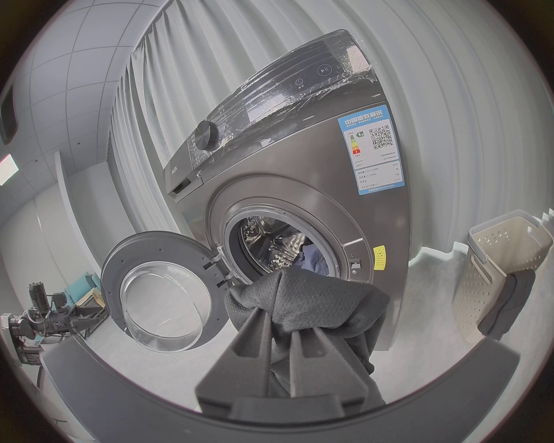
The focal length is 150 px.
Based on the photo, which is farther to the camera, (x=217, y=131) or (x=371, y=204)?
(x=217, y=131)

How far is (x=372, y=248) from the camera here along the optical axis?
0.745ft

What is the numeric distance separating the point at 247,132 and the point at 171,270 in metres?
0.424

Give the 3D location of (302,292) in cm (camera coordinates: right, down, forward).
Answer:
(1.2, 3.6, 7.0)

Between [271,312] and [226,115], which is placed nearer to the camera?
[271,312]

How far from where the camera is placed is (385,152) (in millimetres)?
158

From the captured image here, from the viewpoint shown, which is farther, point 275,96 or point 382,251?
point 382,251

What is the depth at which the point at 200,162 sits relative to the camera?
29.5cm

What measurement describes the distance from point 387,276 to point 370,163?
0.210 m

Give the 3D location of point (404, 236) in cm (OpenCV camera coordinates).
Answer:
(20.1, 2.5, 19.3)

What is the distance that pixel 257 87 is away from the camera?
184 millimetres

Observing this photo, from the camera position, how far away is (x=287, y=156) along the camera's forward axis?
220 millimetres

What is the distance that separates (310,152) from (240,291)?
19.7 centimetres

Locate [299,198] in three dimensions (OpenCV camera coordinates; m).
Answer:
(0.038, -0.039, 0.256)

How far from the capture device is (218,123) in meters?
0.240

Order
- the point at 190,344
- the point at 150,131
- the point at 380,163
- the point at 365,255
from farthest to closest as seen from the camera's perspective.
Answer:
the point at 150,131, the point at 190,344, the point at 365,255, the point at 380,163

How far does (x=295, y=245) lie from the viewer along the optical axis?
0.710 metres

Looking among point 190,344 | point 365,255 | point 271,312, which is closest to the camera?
point 271,312

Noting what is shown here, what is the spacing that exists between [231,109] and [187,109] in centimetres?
95.4

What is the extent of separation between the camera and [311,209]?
25.5cm

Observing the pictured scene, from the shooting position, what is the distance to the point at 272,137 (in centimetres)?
21.4

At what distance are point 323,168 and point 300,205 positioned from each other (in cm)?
7.8

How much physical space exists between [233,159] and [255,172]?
0.169 ft
